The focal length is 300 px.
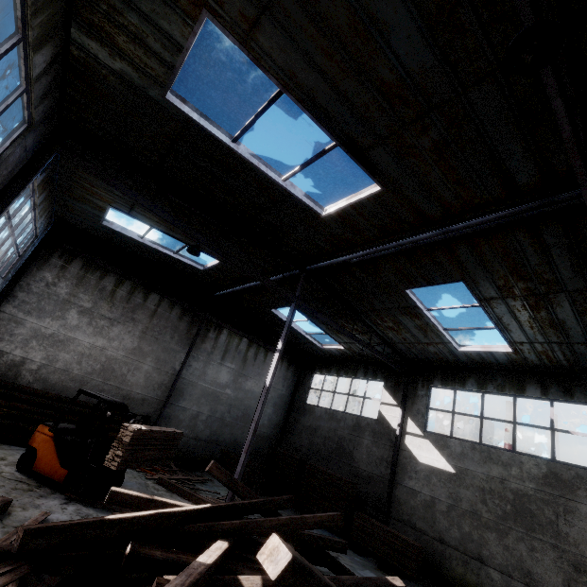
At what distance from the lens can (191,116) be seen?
607 centimetres

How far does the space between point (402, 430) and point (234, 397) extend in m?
9.29

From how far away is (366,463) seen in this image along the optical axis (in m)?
14.6

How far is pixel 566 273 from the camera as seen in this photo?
7353 millimetres

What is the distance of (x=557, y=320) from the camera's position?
884cm

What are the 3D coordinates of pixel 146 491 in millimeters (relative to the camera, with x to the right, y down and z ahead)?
(-4861, 6521, 9979)

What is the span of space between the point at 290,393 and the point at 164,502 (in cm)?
1508

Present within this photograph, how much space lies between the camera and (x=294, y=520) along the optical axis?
589 centimetres

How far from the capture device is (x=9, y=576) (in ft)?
14.7

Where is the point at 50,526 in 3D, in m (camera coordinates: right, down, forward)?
(-3.19, 3.05, 3.98)

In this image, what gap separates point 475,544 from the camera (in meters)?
10.4

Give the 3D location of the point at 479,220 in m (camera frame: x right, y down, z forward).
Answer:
(4.29, -1.67, 6.96)

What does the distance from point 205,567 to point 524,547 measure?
36.1 ft

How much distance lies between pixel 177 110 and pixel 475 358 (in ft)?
44.0

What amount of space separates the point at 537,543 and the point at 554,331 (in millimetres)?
6619

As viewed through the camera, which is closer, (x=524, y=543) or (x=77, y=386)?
(x=524, y=543)

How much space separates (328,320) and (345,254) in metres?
3.10

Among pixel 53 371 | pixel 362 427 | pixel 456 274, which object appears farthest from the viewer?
pixel 362 427

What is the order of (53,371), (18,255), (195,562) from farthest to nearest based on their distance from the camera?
(53,371), (18,255), (195,562)

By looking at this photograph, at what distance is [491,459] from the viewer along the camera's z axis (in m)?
11.2

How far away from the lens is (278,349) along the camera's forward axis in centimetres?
1033

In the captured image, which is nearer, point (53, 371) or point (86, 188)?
point (86, 188)

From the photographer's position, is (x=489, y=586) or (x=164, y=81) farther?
(x=489, y=586)
